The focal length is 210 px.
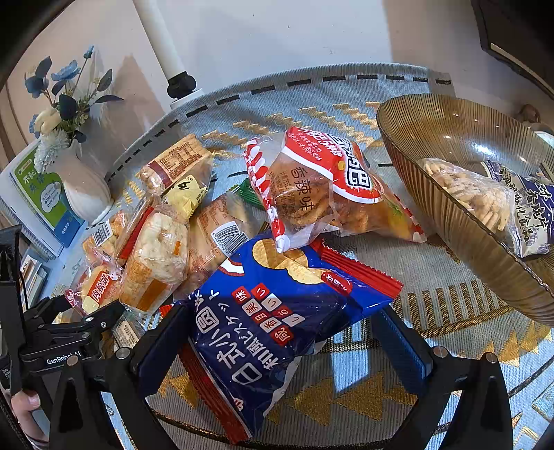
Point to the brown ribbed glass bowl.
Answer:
(460,221)

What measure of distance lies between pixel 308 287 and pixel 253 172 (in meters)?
0.075

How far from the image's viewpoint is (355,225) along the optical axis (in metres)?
0.114

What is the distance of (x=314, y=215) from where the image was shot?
0.104m

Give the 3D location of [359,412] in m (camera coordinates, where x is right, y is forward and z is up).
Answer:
(0.040, 0.076, -0.083)

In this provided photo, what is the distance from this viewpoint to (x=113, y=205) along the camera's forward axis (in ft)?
1.097

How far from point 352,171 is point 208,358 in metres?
0.113

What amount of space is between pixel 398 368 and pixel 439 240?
10.2cm

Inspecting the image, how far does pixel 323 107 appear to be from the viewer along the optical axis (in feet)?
0.666

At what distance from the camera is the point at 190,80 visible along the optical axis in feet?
0.589

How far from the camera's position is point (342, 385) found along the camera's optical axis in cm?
8.8

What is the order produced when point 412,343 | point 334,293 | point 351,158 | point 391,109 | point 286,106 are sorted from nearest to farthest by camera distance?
point 412,343 → point 334,293 → point 351,158 → point 391,109 → point 286,106

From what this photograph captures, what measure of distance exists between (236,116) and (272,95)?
0.157 feet

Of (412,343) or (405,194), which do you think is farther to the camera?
(405,194)

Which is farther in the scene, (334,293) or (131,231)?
(131,231)

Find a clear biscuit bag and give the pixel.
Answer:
(467, 193)

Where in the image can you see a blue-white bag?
(526, 204)

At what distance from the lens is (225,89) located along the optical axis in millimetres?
180

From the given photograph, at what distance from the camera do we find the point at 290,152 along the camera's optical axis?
106 mm

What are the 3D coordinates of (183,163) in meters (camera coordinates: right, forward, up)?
(-0.094, 0.187, 0.079)
